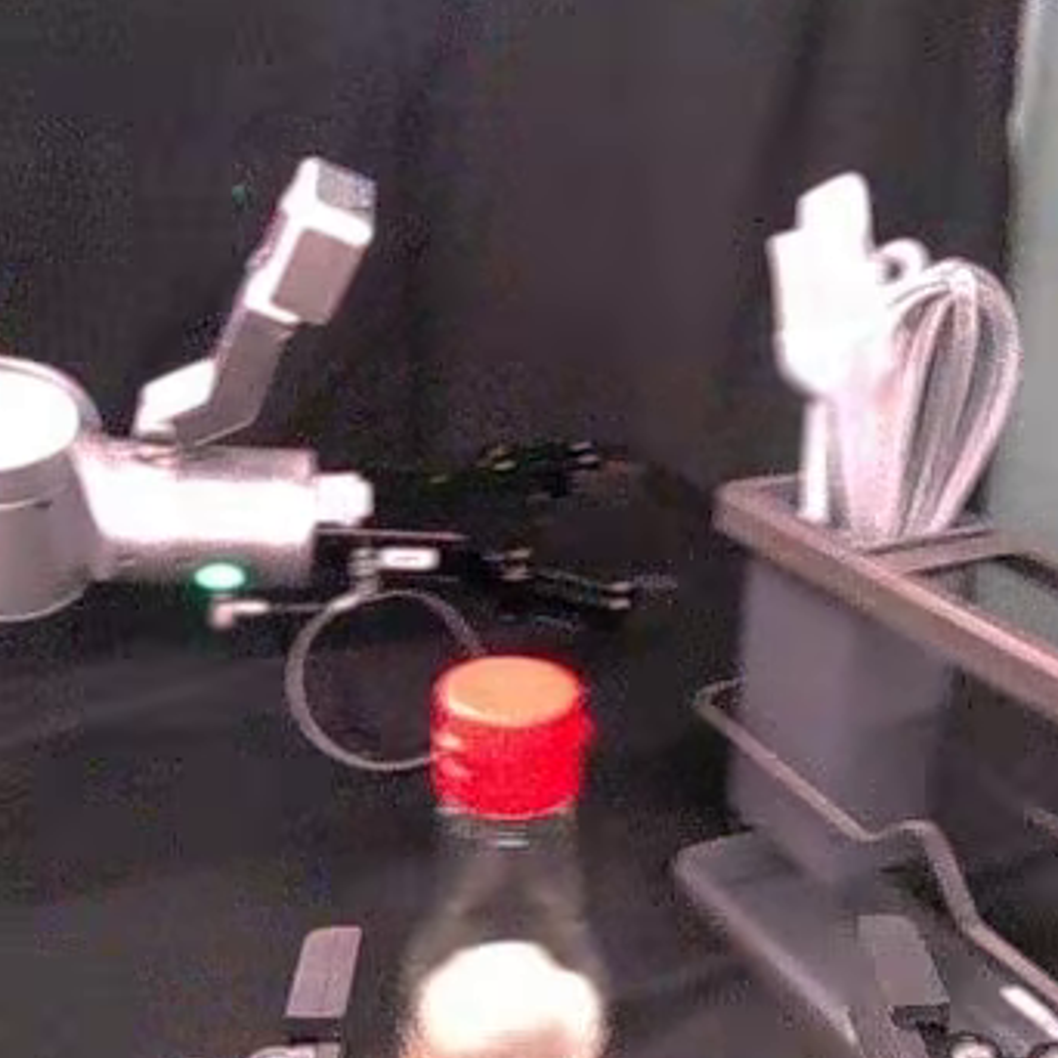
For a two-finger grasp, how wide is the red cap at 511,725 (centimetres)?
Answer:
Around 3.1 centimetres, I'd say.
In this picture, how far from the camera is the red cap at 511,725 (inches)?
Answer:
The red cap at 511,725 sits about 9.3 inches away.
